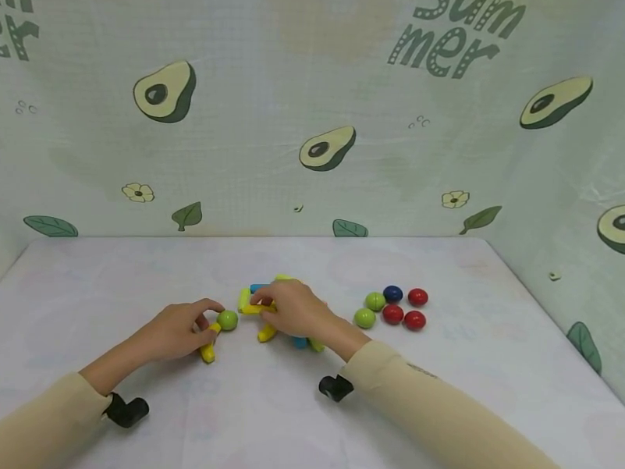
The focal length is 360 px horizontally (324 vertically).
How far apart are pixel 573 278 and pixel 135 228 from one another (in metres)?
0.817

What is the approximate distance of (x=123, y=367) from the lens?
398mm

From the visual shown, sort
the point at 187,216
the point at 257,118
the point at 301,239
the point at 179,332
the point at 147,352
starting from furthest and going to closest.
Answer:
the point at 301,239, the point at 187,216, the point at 257,118, the point at 179,332, the point at 147,352

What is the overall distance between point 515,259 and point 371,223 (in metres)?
0.294

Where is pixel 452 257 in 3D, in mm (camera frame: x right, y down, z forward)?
(293, 54, 788)

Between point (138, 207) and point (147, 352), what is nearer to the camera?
point (147, 352)

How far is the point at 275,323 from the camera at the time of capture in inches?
20.34

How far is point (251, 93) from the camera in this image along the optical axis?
1.733ft

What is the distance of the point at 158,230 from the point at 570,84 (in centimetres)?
78.5

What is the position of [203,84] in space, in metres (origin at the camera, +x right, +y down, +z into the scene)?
(-0.159, -0.241, 0.503)

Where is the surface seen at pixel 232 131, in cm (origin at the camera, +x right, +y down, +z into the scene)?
(-13.0, -18.7, 57.0)

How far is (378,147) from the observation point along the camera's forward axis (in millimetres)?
639

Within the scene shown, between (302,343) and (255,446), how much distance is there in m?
0.170

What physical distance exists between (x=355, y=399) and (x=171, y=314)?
28.7 centimetres

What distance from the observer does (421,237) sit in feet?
2.744

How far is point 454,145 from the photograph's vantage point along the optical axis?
66.1 cm

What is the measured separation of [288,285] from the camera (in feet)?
1.735

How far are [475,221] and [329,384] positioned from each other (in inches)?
21.52

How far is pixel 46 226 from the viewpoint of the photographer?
0.701m

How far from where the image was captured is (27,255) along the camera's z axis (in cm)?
66.2

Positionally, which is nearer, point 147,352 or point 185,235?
point 147,352

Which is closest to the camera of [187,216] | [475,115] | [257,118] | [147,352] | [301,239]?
[147,352]
